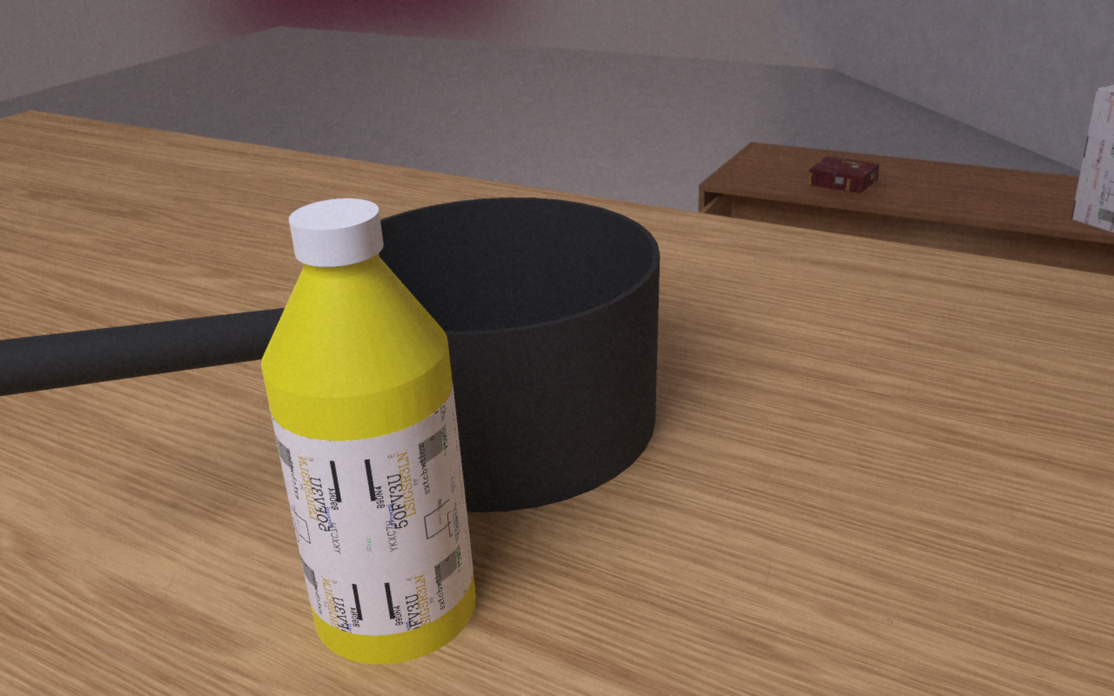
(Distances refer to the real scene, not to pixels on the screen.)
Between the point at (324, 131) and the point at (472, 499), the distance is 385 centimetres.
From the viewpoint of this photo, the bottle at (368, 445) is 35 centimetres away.
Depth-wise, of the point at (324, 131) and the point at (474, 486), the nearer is the point at (474, 486).
